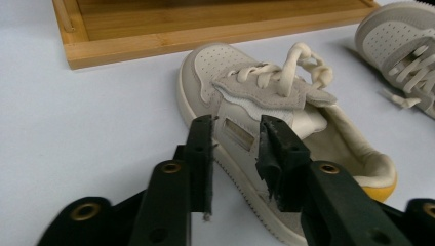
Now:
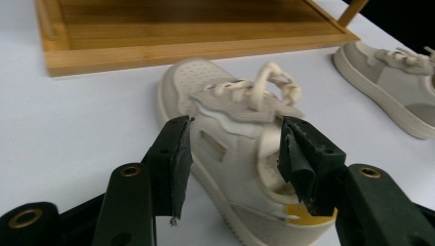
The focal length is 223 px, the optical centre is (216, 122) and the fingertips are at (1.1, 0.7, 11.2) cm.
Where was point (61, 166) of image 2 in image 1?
[88, 158]
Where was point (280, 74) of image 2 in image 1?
[310, 55]
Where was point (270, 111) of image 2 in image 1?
[299, 96]
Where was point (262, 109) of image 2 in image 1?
[291, 94]
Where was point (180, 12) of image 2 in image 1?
out of view
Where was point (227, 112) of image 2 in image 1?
[253, 98]
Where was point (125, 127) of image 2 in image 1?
[148, 117]
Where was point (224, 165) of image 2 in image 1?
[251, 154]
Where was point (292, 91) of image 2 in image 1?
[323, 74]
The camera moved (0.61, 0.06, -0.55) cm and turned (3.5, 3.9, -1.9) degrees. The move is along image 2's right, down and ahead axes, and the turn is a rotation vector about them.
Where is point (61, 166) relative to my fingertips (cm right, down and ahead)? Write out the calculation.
In image 1: (88, 158)
Lens distortion: small
Without the rotation = (88, 158) rotated by (-3.5, -3.9, 1.9) degrees = (64, 169)
Parallax in x = 64 − 61 = 3 px, too small to triangulate
Depth by eye ≈ 13.9 cm
Right of the camera = (x − centre x) × depth ÷ focal length = (61 − 216) × 13.9 ÷ 223 = -9.7 cm
Down from the camera = (y − centre y) × depth ÷ focal length = (166 − 122) × 13.9 ÷ 223 = 2.7 cm
Offset = (right, down, depth) − fingertips = (-9.7, 2.7, 13.9) − (1.1, 0.7, 11.2) = (-10.8, 2.0, 2.7) cm
If I closed now, would that point be between the fingertips? no
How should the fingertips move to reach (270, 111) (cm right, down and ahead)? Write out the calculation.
In image 1: (299, 96)
Lens distortion: small, but the shift is too small to rely on once the turn is undone
Depth by eye ≈ 11.4 cm
Right of the camera = (x − centre x) × depth ÷ focal length = (270 − 216) × 11.4 ÷ 223 = 2.8 cm
Down from the camera = (y − centre y) × depth ÷ focal length = (111 − 122) × 11.4 ÷ 223 = -0.6 cm
Offset = (right, down, depth) − fingertips = (2.8, -0.6, 11.4) − (1.1, 0.7, 11.2) = (1.7, -1.3, 0.2) cm
If I closed now, would that point be between the fingertips? maybe
